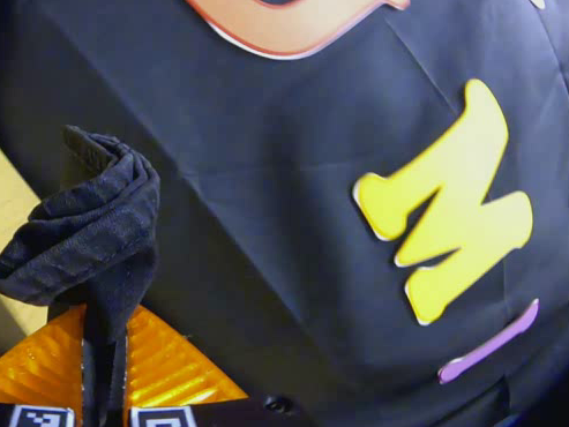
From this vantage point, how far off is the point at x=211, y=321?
Approx. 50.5 centimetres
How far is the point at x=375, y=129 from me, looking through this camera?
Approx. 44.3 centimetres
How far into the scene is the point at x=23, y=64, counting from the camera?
Approx. 32.5 centimetres
